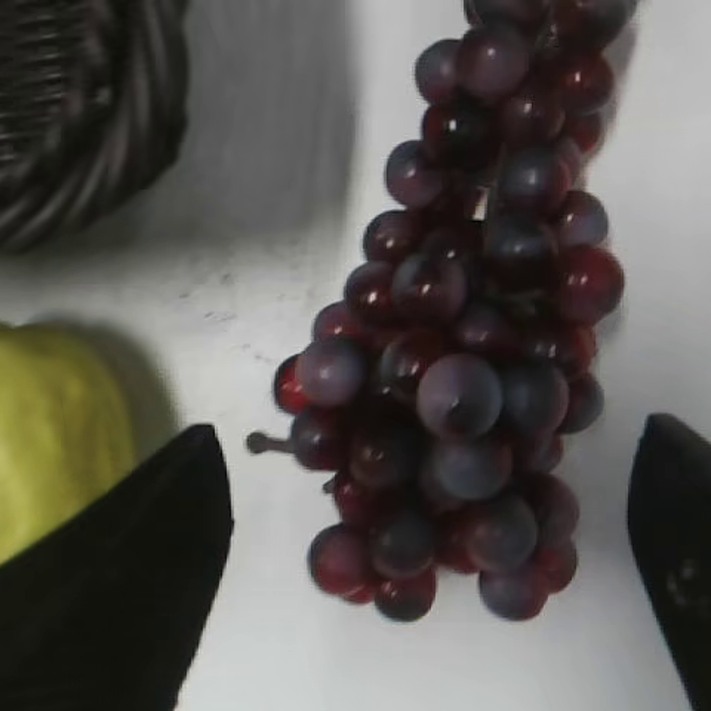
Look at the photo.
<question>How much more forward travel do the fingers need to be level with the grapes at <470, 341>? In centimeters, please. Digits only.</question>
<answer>4.5</answer>
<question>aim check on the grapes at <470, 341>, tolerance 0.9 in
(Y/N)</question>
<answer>Y.</answer>
